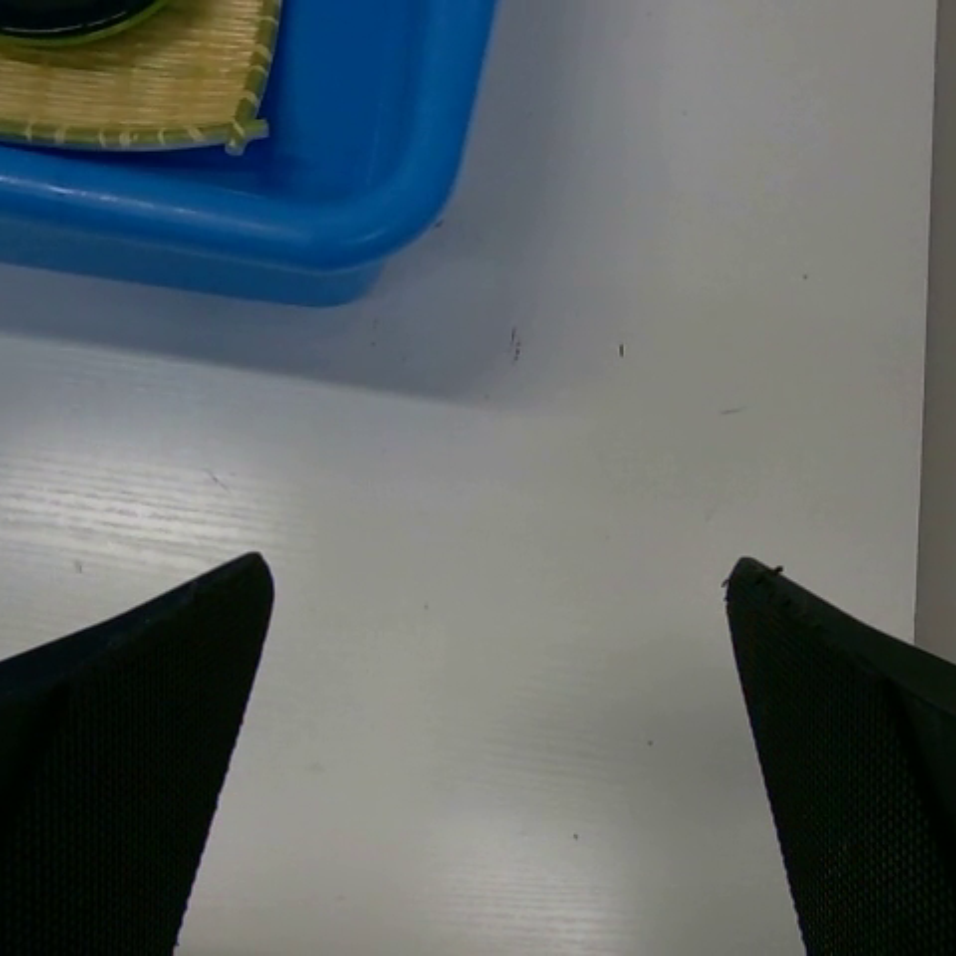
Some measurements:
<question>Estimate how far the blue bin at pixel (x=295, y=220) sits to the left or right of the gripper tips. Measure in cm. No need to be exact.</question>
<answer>left: 7 cm</answer>
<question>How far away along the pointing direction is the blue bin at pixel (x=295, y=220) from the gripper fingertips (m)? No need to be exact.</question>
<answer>0.14 m</answer>
